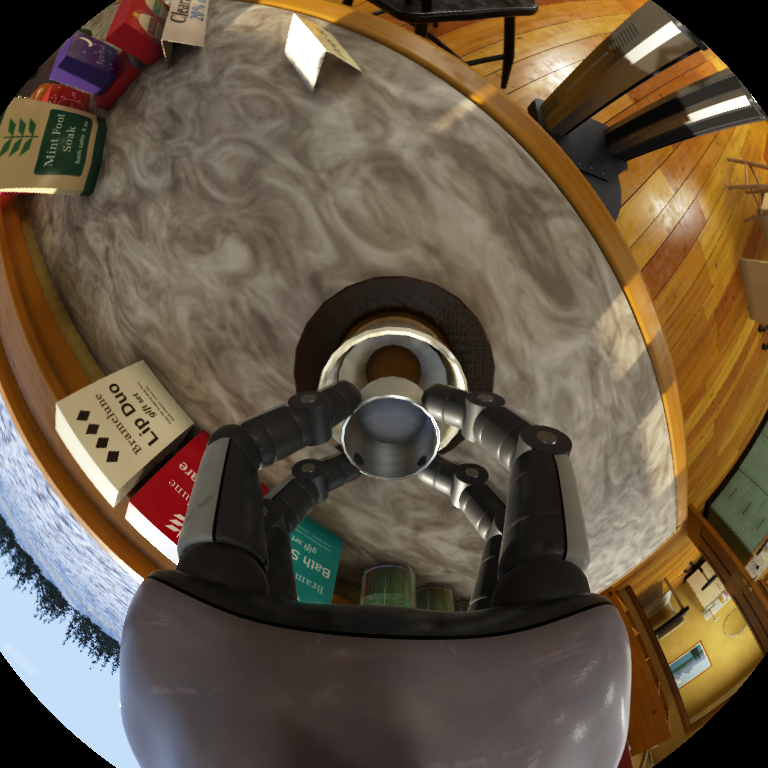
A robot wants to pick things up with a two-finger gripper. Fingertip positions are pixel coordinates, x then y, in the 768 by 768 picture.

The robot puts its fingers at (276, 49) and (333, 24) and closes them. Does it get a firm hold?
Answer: Yes

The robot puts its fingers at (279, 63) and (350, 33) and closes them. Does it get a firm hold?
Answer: Yes

